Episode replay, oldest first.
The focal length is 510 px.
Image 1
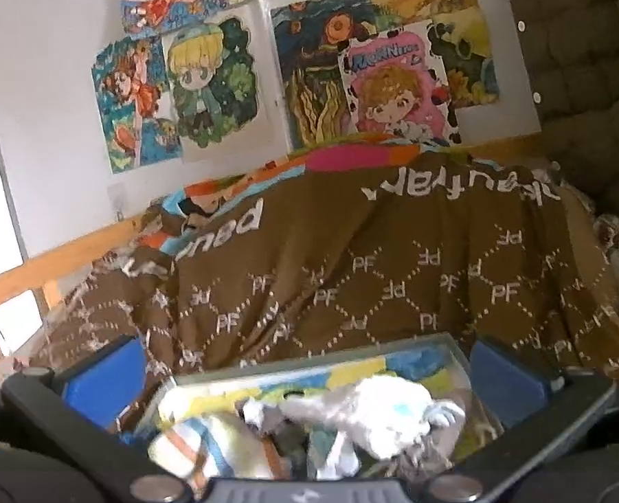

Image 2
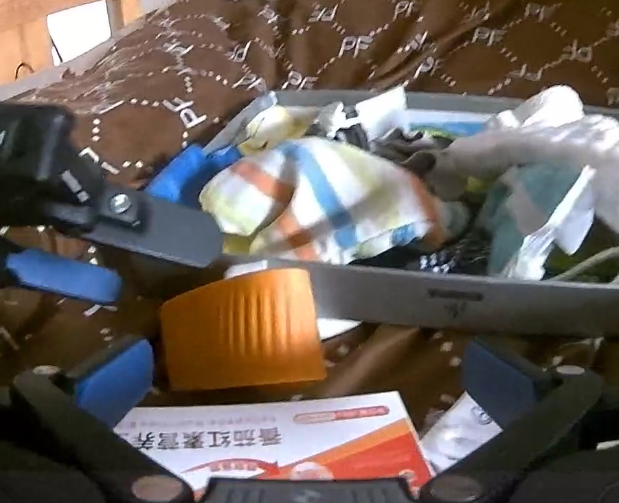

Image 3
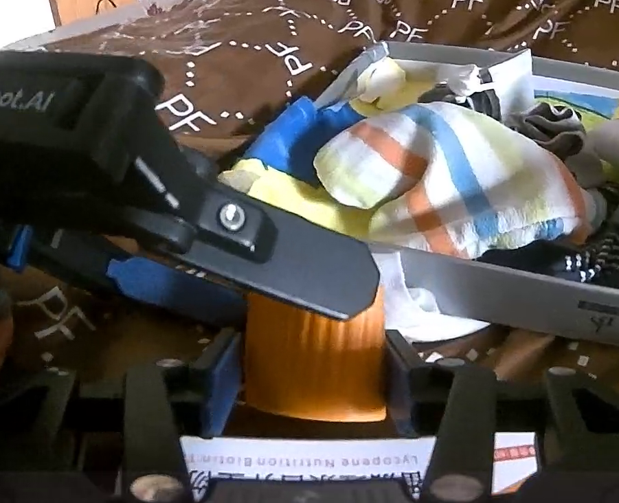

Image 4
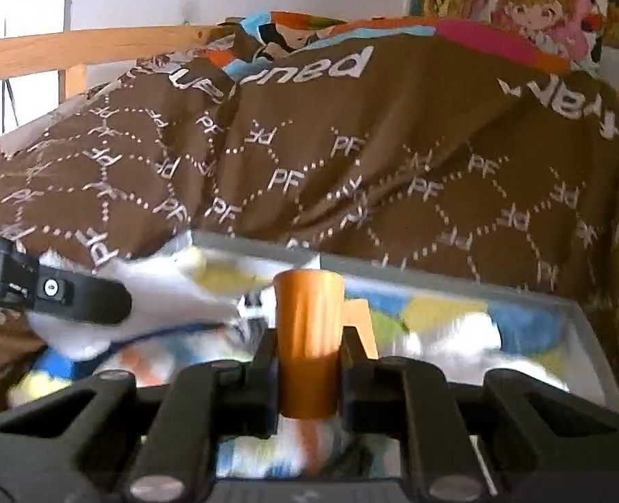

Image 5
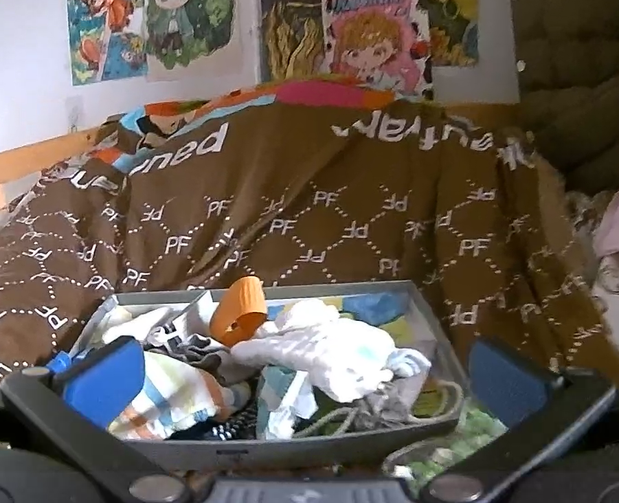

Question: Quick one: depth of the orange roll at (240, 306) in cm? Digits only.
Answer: 44.7

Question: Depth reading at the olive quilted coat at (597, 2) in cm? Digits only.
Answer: 64.4

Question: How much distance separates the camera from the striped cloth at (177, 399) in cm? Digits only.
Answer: 38.6

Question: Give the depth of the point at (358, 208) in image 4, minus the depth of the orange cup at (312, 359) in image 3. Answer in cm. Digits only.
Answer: 38.0

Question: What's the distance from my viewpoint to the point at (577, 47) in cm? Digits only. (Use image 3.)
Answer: 38.1

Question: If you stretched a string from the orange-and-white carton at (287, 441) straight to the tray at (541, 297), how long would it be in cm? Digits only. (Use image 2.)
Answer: 12.6

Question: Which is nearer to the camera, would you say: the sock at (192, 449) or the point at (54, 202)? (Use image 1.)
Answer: sock at (192, 449)

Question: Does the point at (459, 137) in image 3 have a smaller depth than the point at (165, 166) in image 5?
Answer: Yes

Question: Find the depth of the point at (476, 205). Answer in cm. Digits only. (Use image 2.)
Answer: 27.8

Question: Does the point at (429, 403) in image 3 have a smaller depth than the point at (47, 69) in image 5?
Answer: Yes

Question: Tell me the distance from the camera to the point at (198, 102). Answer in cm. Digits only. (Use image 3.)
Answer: 30.7

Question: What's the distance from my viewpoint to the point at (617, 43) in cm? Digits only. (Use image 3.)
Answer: 37.0

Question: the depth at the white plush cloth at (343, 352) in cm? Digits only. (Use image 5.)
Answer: 35.4

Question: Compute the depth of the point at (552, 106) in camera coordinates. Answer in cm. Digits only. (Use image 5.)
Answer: 77.3

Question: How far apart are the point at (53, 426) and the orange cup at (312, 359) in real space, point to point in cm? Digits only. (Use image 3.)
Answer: 6.3

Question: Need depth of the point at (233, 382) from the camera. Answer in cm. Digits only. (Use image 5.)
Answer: 43.1

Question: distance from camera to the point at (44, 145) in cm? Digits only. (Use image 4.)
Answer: 51.3

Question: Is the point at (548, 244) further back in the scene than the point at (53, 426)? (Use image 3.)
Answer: Yes

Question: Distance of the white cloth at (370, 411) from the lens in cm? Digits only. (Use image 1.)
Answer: 37.7

